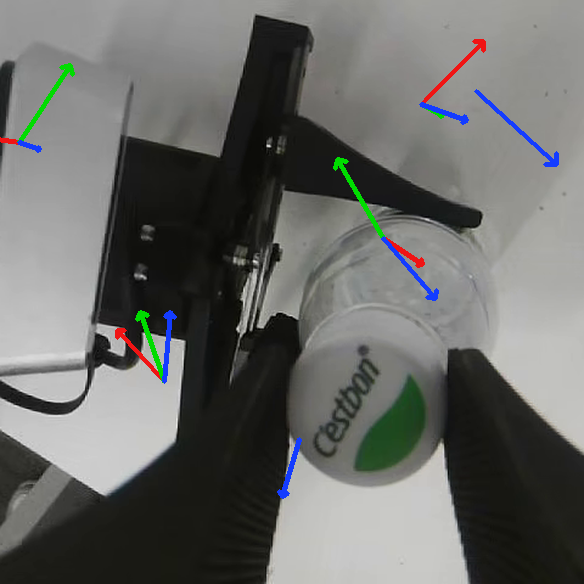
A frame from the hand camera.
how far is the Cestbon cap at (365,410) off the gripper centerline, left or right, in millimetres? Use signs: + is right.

-1

